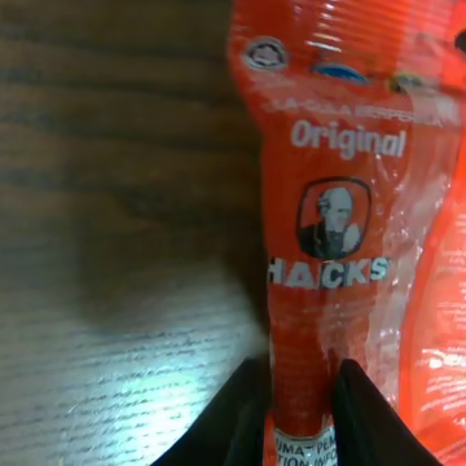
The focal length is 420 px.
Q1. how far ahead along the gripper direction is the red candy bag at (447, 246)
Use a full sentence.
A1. Ignoring sideways offset, the red candy bag at (447, 246) is ahead of the fingertips along the gripper's pointing direction by 3 cm.

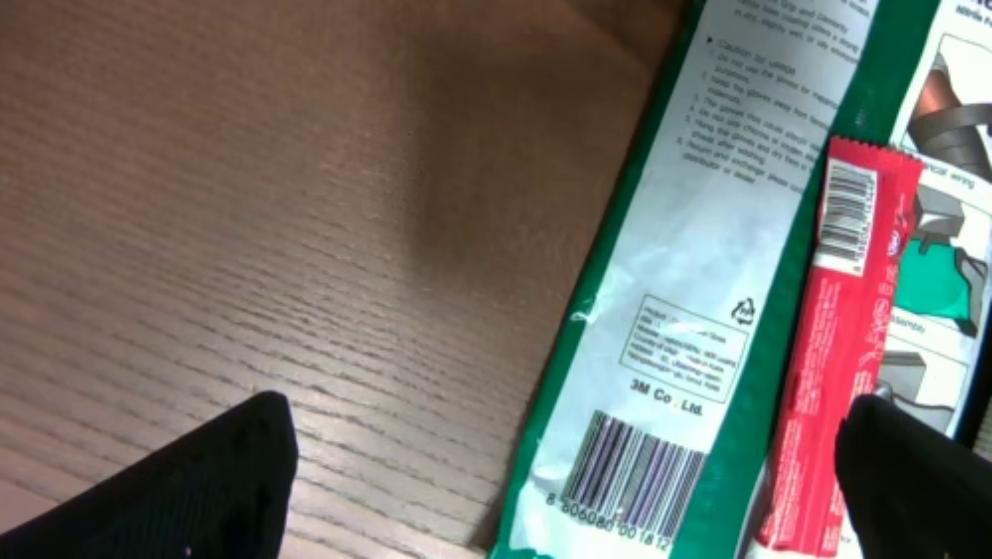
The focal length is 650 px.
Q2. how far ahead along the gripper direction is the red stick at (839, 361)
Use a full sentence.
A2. Ignoring sideways offset, the red stick at (839, 361) is ahead of the fingertips along the gripper's pointing direction by 8 cm.

